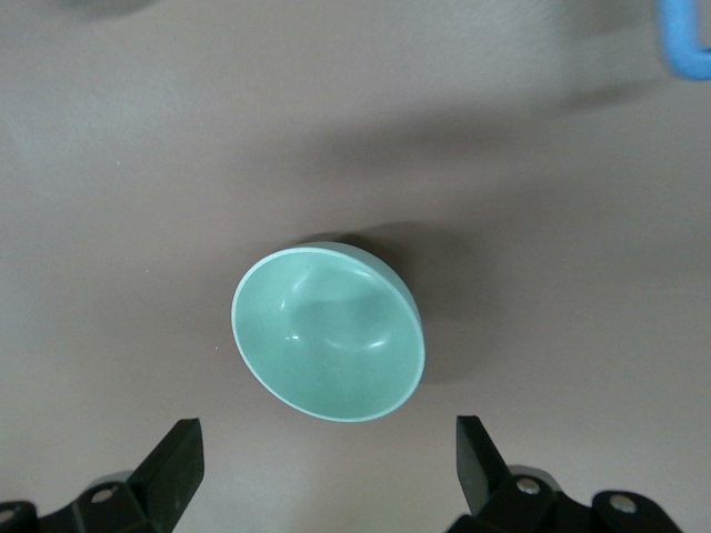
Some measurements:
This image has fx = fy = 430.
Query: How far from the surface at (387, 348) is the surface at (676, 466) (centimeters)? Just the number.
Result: 22.3
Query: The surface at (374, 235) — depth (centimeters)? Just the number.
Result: 30.2
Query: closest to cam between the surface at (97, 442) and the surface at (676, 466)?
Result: surface at (676, 466)
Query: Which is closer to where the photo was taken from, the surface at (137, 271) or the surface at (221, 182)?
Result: surface at (221, 182)
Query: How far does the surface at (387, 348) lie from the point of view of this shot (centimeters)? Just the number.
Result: 31.9
